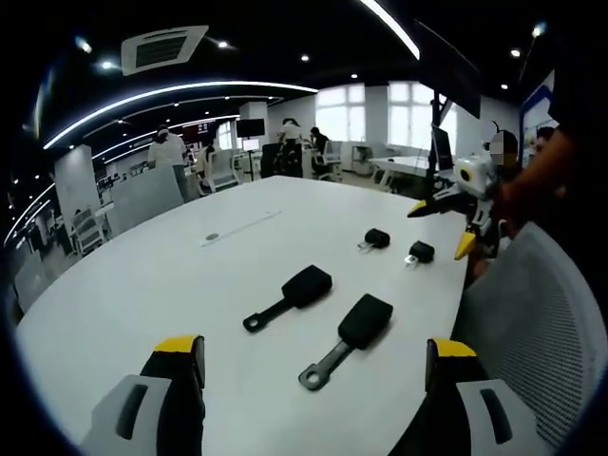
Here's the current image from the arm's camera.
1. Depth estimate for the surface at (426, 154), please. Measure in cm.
About 329.5 cm from the camera.
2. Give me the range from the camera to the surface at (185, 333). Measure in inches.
I'd estimate 9.7 in.
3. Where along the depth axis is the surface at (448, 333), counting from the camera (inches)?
That's 8.8 in.
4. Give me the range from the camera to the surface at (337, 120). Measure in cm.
Somewhere near 429.7 cm.
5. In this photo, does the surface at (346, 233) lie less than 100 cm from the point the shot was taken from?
yes
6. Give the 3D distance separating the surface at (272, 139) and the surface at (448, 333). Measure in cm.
The distance is about 672.3 cm.
